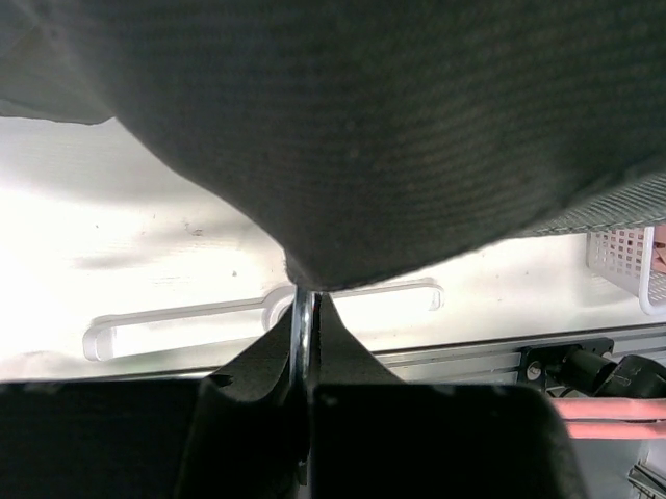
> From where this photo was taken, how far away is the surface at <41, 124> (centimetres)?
32.4 cm
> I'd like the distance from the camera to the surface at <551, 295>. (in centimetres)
59.3 cm
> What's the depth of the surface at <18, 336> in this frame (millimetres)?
345 mm
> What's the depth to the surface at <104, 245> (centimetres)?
35.9 cm
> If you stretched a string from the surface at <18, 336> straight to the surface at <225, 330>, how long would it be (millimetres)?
173 mm
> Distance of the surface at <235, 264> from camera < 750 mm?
yep
